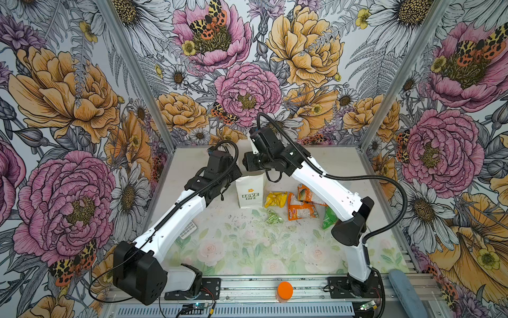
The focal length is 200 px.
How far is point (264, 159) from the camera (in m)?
0.61
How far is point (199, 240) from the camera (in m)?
0.88
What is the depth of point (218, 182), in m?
0.60
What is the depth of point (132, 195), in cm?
90.0
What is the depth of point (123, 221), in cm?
83.4
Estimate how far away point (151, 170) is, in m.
1.06
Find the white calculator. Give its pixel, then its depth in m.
(191, 227), 0.896 m
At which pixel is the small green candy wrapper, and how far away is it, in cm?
(273, 219), 89.6 cm
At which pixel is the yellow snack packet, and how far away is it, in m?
(279, 199), 0.907 m
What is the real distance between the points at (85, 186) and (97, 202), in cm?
7.8
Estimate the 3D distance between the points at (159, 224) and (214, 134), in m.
0.83
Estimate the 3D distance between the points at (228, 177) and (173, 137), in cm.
72.3
